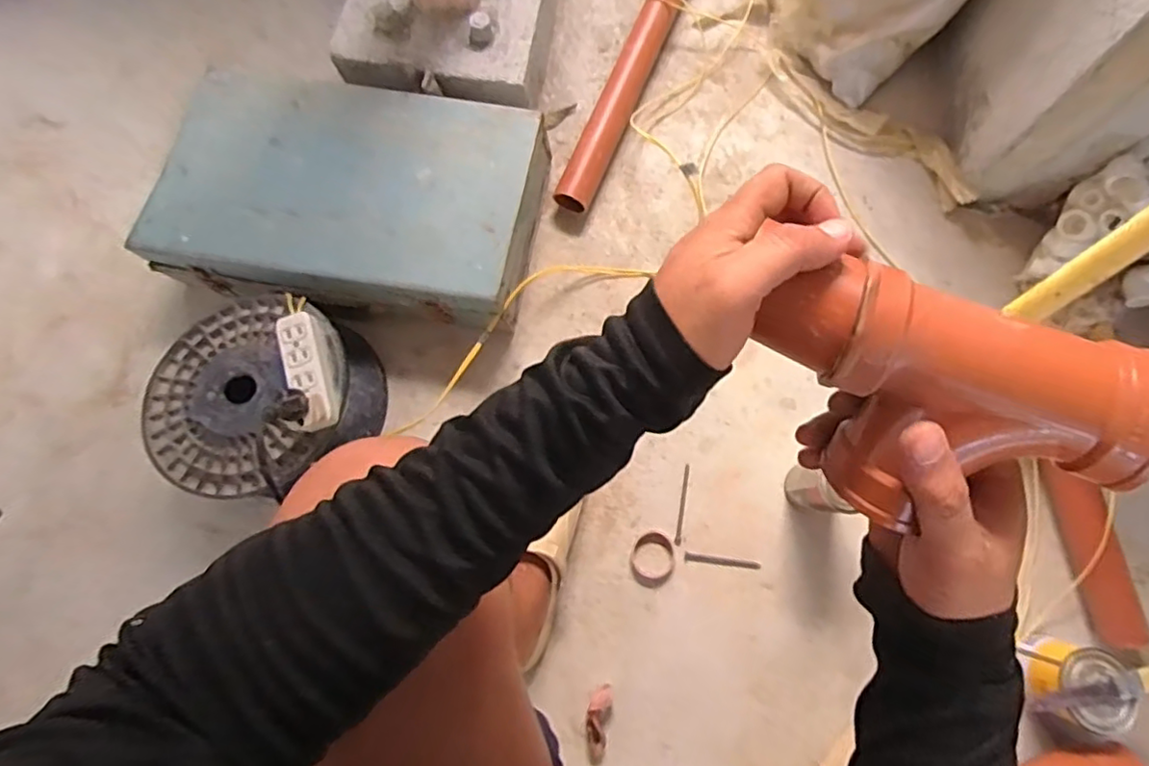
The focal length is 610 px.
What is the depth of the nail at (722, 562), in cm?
81.5
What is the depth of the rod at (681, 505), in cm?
83.7
